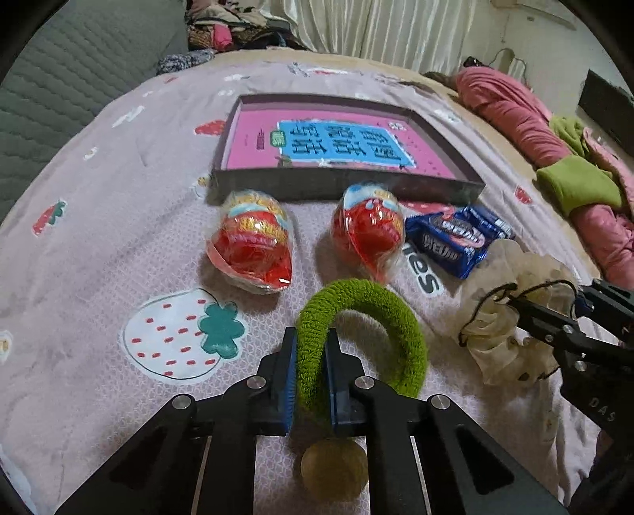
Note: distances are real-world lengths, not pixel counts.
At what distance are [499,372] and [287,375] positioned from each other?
11.9cm

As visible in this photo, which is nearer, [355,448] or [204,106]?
[355,448]

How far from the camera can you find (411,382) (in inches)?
4.26

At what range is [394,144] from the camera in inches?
12.00

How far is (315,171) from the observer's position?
19.9cm

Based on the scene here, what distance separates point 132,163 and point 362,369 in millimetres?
323

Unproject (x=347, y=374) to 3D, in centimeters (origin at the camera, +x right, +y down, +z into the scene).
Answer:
(1.3, 3.9, 8.7)

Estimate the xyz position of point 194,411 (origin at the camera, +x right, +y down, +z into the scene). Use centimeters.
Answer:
(-3.8, 4.4, 6.2)

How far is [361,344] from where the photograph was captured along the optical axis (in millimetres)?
139

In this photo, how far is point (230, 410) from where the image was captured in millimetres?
63

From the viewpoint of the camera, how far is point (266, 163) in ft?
0.787

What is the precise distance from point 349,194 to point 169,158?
0.725ft

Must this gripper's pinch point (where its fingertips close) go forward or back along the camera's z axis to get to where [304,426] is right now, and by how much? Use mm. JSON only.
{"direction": "back", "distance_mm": 23}

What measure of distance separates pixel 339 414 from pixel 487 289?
3.59 inches

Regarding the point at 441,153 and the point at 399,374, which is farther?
the point at 441,153

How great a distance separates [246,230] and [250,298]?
45 millimetres

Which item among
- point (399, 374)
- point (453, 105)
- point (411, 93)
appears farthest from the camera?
point (453, 105)

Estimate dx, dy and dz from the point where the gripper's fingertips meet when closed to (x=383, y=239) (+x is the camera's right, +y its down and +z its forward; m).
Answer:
(0.042, -0.054, 0.010)

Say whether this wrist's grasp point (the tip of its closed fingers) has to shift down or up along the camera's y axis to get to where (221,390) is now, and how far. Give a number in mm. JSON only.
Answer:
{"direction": "down", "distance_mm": 28}

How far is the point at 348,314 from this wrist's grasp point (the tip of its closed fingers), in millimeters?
30

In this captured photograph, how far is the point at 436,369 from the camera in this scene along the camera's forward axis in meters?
0.130

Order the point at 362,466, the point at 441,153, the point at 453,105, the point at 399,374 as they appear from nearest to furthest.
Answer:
the point at 362,466, the point at 399,374, the point at 441,153, the point at 453,105

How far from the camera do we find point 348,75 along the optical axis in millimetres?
540

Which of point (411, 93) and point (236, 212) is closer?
point (236, 212)

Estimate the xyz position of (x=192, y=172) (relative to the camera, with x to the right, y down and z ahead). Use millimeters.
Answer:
(-125, -103, 217)

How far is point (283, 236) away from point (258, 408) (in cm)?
9.6

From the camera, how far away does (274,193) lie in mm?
210
